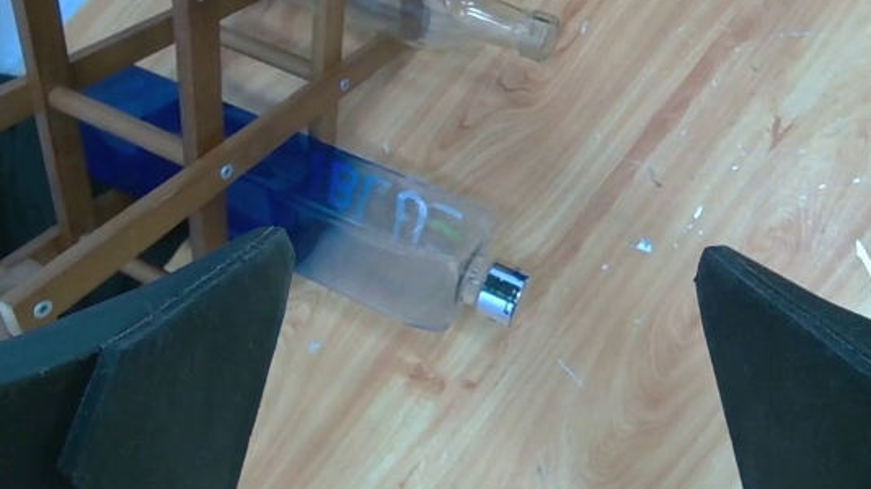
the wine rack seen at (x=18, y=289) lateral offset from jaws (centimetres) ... left by 18.0
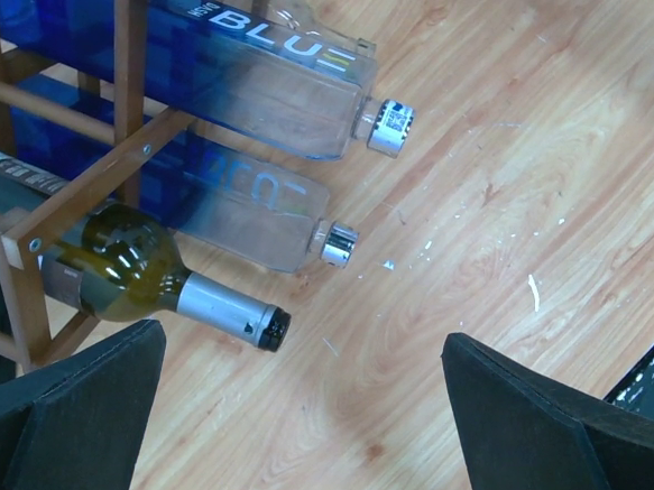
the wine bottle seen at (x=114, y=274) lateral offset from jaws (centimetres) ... left by 11.3
